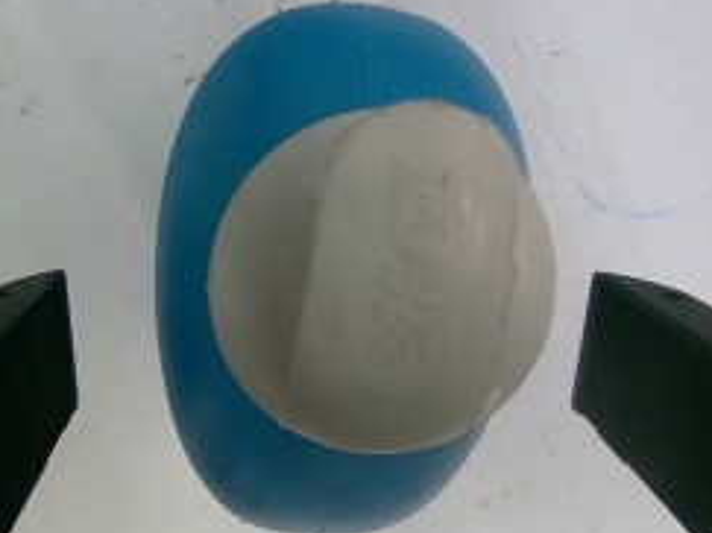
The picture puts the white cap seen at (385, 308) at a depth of 53 mm.
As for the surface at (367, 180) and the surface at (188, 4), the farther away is the surface at (188, 4).
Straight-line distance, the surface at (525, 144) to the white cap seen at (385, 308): 216 mm.
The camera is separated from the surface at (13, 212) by 229 mm.
